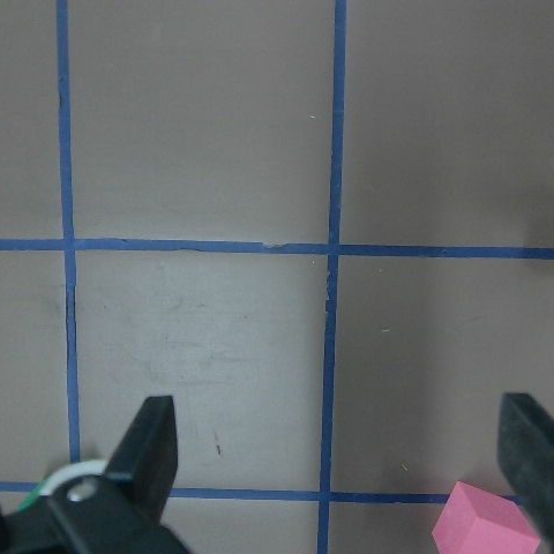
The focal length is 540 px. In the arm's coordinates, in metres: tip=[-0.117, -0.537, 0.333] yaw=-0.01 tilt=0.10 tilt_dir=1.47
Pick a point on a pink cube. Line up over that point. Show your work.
Pink cube: at (479, 522)
Spot straight below the gripper: (316, 278)
Error right in the image: about 0.133 m
Error up in the image: about -0.200 m
Image right, in the arm's axes = (cos(yaw), sin(yaw)) = (cos(-0.01), sin(-0.01)) = (1.000, -0.010)
Image up, in the arm's axes = (-sin(yaw), cos(yaw)) = (0.010, 1.000)
Move = error right * image right + error up * image up = 0.133 * (1.000, -0.010) + (-0.200) * (0.010, 1.000) = (0.131, -0.201) m
Target = tip + move = (-0.117, -0.537) + (0.131, -0.201) = (0.014, -0.738) m
Length of the move = sqrt(0.131^2 + (-0.201)^2) = 0.240 m
Already lined up (within 0.02 m)? 0.240 >= 0.02, so no
